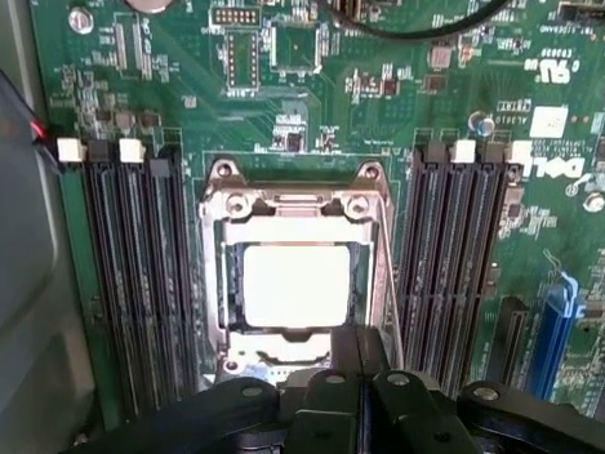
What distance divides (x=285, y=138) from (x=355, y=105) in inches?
1.13

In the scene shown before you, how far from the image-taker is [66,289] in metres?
0.212

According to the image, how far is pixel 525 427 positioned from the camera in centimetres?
9.4

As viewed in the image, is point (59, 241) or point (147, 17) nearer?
point (147, 17)

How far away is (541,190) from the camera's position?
202 millimetres

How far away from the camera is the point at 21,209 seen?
0.174 meters

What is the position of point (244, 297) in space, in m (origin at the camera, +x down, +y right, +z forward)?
(0.029, -0.024, 0.213)

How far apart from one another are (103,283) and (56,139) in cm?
6.6

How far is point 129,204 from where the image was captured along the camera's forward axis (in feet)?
0.648

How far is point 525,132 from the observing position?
0.625 feet

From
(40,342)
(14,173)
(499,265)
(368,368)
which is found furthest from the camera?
(499,265)

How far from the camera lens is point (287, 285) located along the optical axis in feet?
0.687

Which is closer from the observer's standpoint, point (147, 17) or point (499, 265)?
point (147, 17)

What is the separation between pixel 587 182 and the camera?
0.201 metres

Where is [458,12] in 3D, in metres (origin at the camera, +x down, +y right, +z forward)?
(-0.075, 0.054, 0.171)

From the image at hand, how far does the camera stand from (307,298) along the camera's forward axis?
0.213 meters

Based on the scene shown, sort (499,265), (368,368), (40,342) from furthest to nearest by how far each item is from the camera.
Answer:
(499,265)
(40,342)
(368,368)

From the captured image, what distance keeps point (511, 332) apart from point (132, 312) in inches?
6.48

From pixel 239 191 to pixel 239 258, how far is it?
0.093ft

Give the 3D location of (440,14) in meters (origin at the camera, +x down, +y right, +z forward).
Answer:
(-0.074, 0.048, 0.171)

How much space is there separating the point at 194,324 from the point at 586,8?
7.65 inches

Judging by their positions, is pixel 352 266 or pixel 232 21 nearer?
pixel 232 21
